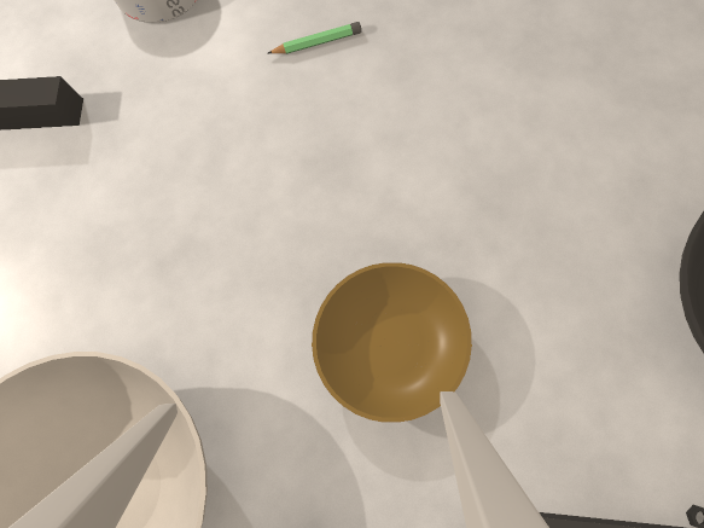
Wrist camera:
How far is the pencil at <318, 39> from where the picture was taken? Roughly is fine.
Roughly 439mm.
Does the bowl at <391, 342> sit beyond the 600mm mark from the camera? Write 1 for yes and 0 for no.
0
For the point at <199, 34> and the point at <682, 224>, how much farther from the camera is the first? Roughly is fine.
Roughly 103mm.
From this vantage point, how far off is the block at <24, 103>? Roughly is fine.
Roughly 423mm.
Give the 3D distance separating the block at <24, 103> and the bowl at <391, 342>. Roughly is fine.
Roughly 354mm.
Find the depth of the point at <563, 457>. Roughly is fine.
Roughly 325mm.
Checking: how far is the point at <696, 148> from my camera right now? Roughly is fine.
Roughly 379mm.
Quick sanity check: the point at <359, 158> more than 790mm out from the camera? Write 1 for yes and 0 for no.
0
